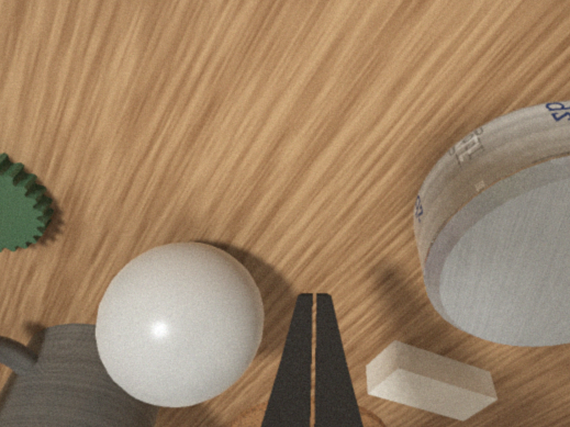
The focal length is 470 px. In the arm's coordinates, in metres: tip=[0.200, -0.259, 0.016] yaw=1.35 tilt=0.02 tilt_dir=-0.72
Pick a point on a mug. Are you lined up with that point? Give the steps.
Mug: at (62, 407)
Going straight down, the gripper lands at: (319, 164)
Gap right in the image ≈ -0.100 m
Gap up in the image ≈ -0.094 m
Image right, in the arm's axes = (cos(yaw), sin(yaw)) = (cos(1.35), sin(1.35)) = (0.219, 0.976)
Image up, in the arm's axes = (-sin(yaw), cos(yaw)) = (-0.976, 0.219)
Move = gap right × image right + gap up × image up = -0.100 × (0.219, 0.976) + (-0.094) × (-0.976, 0.219) = (0.070, -0.118) m
Goal = tip + move = (0.200, -0.259) + (0.070, -0.118) = (0.270, -0.377) m
Length of the move = √(0.070² + (-0.118)²) = 0.137 m
Lined up (within 0.02 m)? 0.137 ≥ 0.02, so no
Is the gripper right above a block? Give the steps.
Block: at (429, 381)
Going straight down, the gripper lands at: (319, 164)
Gap right in the image ≈ 0.055 m
Gap up in the image ≈ -0.112 m
Image right, in the arm's axes = (cos(yaw), sin(yaw)) = (cos(1.35), sin(1.35)) = (0.219, 0.976)
Image up, in the arm's axes = (-sin(yaw), cos(yaw)) = (-0.976, 0.219)
Move = gap right × image right + gap up × image up = 0.055 × (0.219, 0.976) + (-0.112) × (-0.976, 0.219) = (0.121, 0.029) m
Goal = tip + move = (0.200, -0.259) + (0.121, 0.029) = (0.321, -0.230) m
Length of the move = √(0.121² + 0.029²) = 0.124 m
Lined up (within 0.02 m)? 0.124 ≥ 0.02, so no
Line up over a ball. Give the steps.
Ball: at (179, 324)
Going straight down, the gripper lands at: (319, 164)
Gap right in the image ≈ -0.041 m
Gap up in the image ≈ -0.028 m
Image right, in the arm's axes = (cos(yaw), sin(yaw)) = (cos(1.35), sin(1.35)) = (0.219, 0.976)
Image up, in the arm's axes = (-sin(yaw), cos(yaw)) = (-0.976, 0.219)
Move = gap right × image right + gap up × image up = -0.041 × (0.219, 0.976) + (-0.028) × (-0.976, 0.219) = (0.018, -0.046) m
Goal = tip + move = (0.200, -0.259) + (0.018, -0.046) = (0.218, -0.305) m
Length of the move = √(0.018² + (-0.046)²) = 0.049 m
Lined up before the move (within 0.02 m)? 0.049 ≥ 0.02, so no
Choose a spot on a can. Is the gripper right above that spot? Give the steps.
Can: at (552, 225)
Going straight down, the gripper lands at: (319, 164)
Gap right in the image ≈ 0.065 m
Gap up in the image ≈ 0.006 m (measured in the arm's xy plane; from this camera angle, the point appears below the landing spot)
Image right, in the arm's axes = (cos(yaw), sin(yaw)) = (cos(1.35), sin(1.35)) = (0.219, 0.976)
Image up, in the arm's axes = (-sin(yaw), cos(yaw)) = (-0.976, 0.219)
Move = gap right × image right + gap up × image up = 0.065 × (0.219, 0.976) + 0.006 × (-0.976, 0.219) = (0.008, 0.065) m
Goal = tip + move = (0.200, -0.259) + (0.008, 0.065) = (0.208, -0.194) m
Length of the move = √(0.008² + 0.065²) = 0.065 m
Lined up (within 0.02 m)? 0.065 ≥ 0.02, so no
